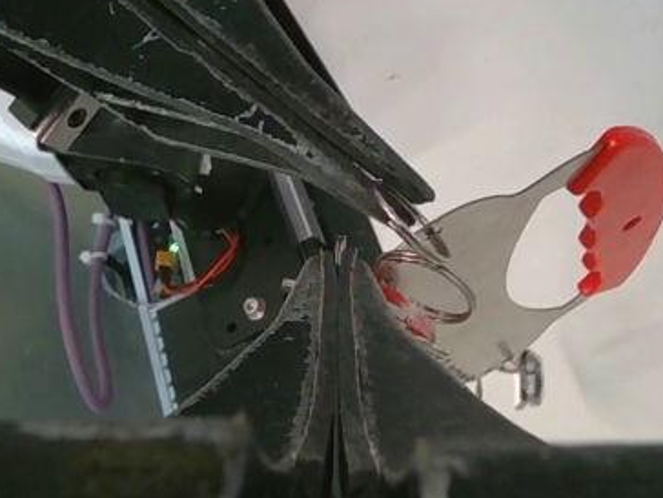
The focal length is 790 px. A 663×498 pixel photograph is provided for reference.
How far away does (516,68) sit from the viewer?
0.460m

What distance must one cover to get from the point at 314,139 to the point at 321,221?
326 millimetres

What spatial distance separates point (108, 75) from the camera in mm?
147

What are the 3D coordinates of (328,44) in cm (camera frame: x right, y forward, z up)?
(-0.2, 52.1, 13.8)

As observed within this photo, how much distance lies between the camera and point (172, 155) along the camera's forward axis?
39.6 cm

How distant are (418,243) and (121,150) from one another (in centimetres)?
24.9

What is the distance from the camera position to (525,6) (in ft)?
1.534

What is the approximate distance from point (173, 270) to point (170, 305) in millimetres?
22

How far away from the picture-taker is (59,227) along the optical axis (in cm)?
55.7

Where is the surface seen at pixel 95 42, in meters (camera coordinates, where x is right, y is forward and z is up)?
(-0.043, 0.143, 0.038)

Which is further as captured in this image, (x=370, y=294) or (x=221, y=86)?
(x=221, y=86)

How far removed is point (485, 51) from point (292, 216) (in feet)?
0.509

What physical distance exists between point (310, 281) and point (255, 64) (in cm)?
4.8

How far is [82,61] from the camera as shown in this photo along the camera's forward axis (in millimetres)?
144

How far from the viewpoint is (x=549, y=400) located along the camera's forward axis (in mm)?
406

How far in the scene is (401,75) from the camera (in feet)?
1.612

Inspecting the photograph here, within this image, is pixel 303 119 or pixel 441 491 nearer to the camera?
pixel 441 491

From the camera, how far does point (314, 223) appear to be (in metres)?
0.483

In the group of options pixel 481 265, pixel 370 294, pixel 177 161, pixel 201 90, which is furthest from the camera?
pixel 177 161

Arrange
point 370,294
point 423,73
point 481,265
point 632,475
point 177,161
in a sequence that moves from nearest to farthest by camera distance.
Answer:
point 632,475, point 370,294, point 481,265, point 177,161, point 423,73

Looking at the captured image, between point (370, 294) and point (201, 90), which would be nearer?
point (370, 294)

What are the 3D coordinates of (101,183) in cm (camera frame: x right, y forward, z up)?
(-11.9, 40.5, 3.4)

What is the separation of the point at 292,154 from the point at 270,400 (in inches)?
3.31
